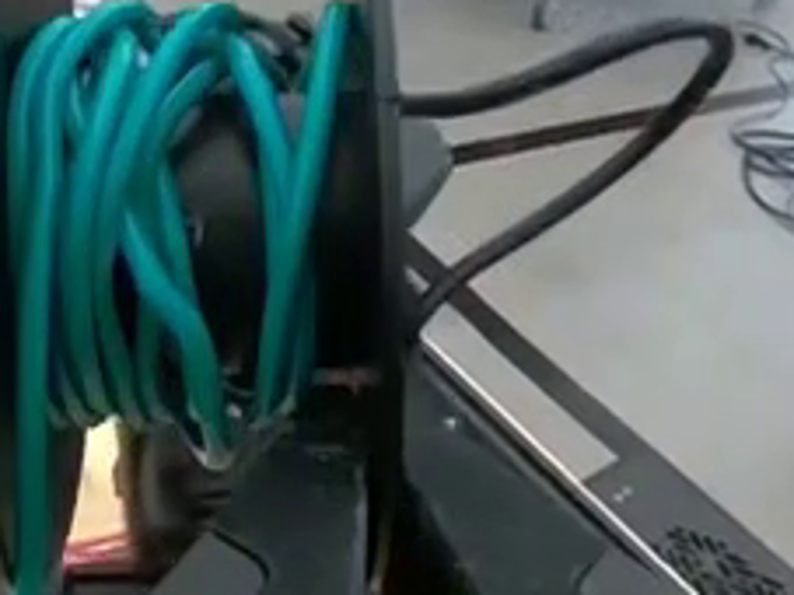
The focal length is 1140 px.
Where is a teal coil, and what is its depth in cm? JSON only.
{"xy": [124, 68], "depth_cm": 11.6}
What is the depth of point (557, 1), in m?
3.141
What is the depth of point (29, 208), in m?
0.114
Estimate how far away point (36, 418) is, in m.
0.114
